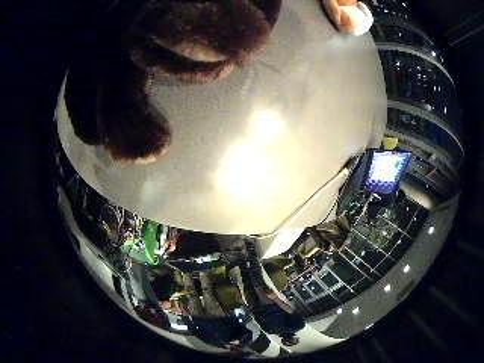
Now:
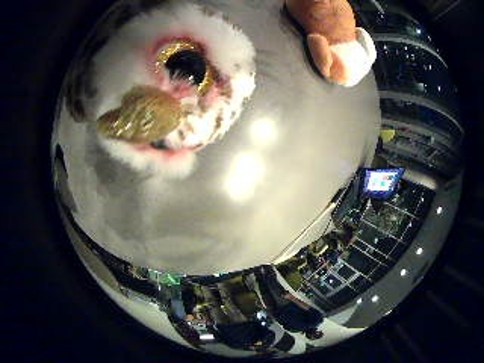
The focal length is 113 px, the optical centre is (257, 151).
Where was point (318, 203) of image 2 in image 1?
[334, 155]
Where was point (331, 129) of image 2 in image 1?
[346, 71]
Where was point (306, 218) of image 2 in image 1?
[321, 170]
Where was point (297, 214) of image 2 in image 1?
[315, 150]
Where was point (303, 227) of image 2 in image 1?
[315, 185]
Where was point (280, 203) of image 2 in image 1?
[302, 111]
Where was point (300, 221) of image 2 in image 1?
[315, 169]
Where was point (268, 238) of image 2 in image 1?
[279, 172]
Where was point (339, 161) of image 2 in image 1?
[353, 114]
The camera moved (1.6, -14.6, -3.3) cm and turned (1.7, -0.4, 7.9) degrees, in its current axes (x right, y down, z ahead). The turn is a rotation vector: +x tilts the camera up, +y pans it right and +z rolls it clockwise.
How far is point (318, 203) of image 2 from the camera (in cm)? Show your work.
Same point in image 1: (334, 155)
Lens distortion: too large to triangulate
Depth: about 26.3 cm
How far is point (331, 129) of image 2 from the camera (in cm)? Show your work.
Same point in image 1: (346, 71)
Lens distortion: too large to triangulate
Depth: about 20.2 cm
